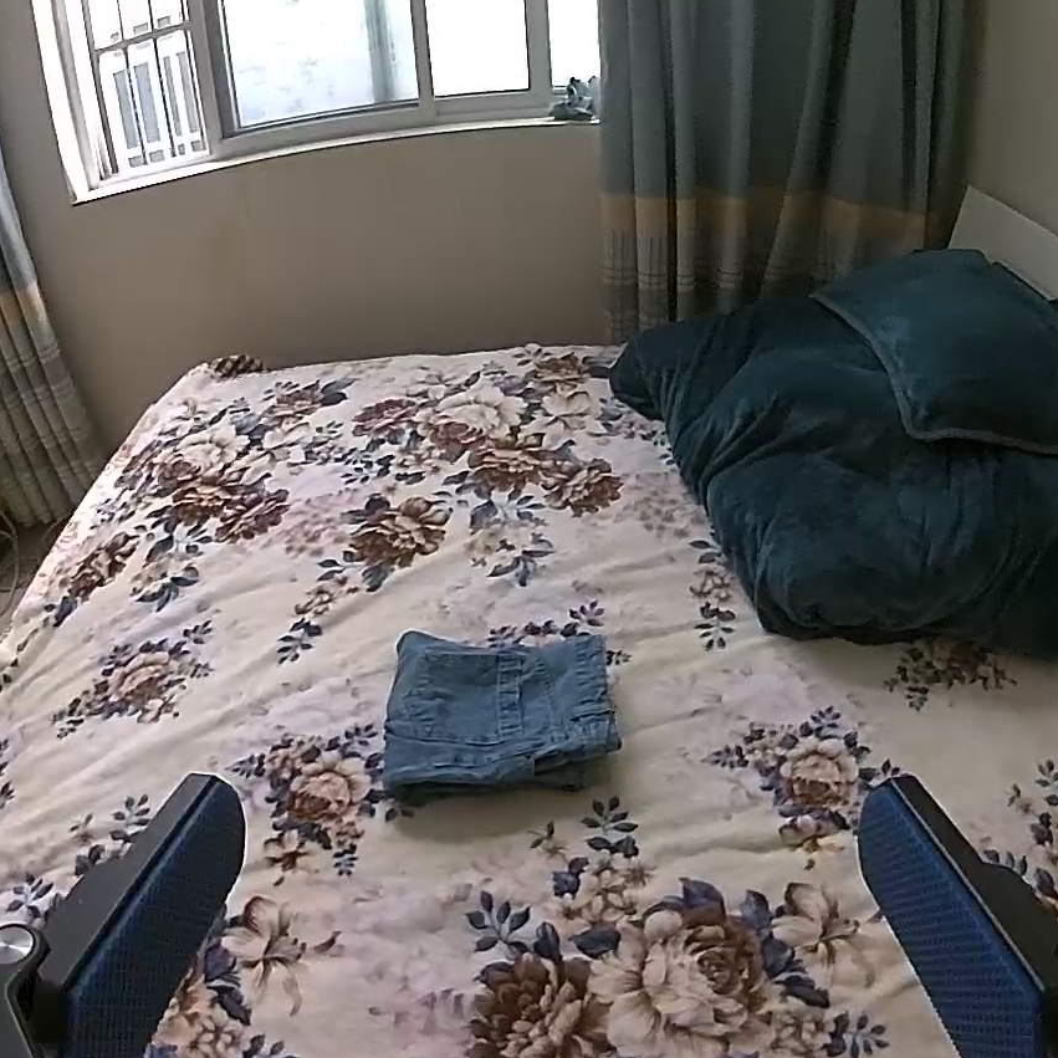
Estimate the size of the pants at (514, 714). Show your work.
Actual span ≈ 27.2 cm
Opposite edges: (386, 714), (616, 714)
Apparent span = 616 − 386 = 230 px
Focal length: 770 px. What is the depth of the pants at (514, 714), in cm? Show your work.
Depth = focal length × actual span / apparent span = 770 × 27.2 / 230 = 91.1 cm
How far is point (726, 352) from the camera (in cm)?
130.6
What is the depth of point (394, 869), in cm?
77.8
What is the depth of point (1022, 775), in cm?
81.1
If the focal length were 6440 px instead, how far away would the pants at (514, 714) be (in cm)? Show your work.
Depth = focal length × actual span / apparent span = 6440 × 27.2 / 230 = 761.6 cm
